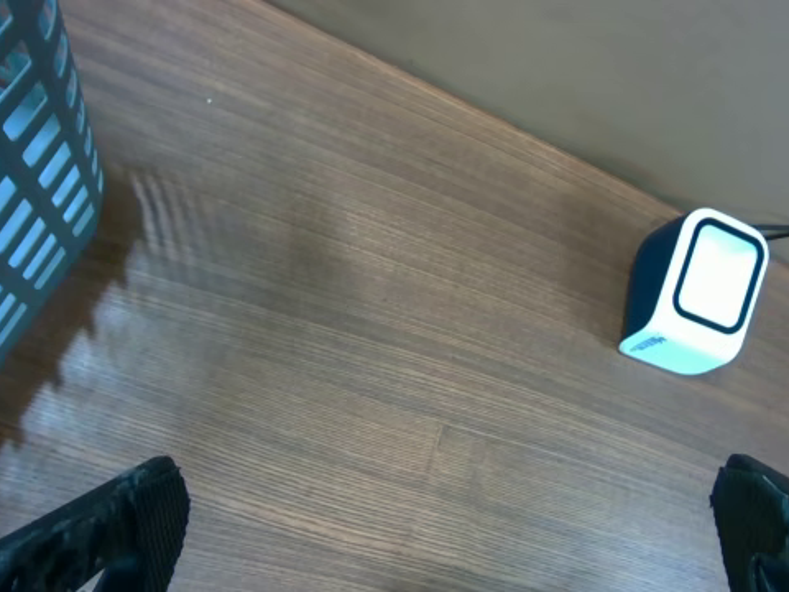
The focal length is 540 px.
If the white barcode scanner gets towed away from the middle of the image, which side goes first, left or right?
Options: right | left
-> right
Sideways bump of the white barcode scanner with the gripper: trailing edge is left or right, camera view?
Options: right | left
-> left
